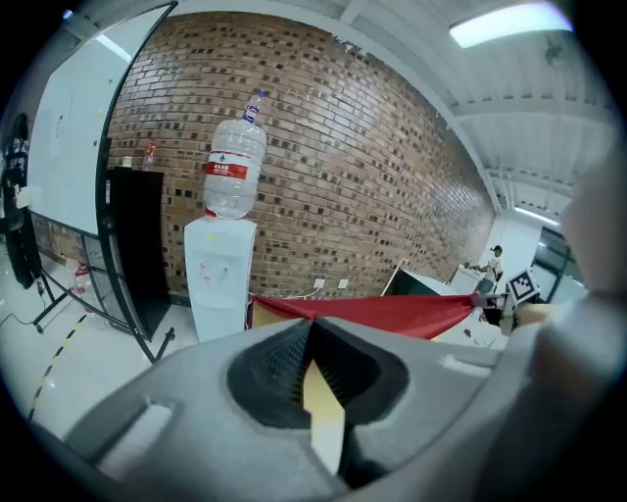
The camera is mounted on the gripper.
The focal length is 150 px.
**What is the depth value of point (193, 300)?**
Point (193, 300) sits about 63.0 centimeters away.

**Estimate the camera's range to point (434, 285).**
Point (434, 285) sits about 169.3 centimeters away.

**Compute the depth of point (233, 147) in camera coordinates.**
49.3 centimeters, roughly.

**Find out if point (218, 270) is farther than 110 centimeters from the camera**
No.

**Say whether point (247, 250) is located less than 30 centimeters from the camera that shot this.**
No.

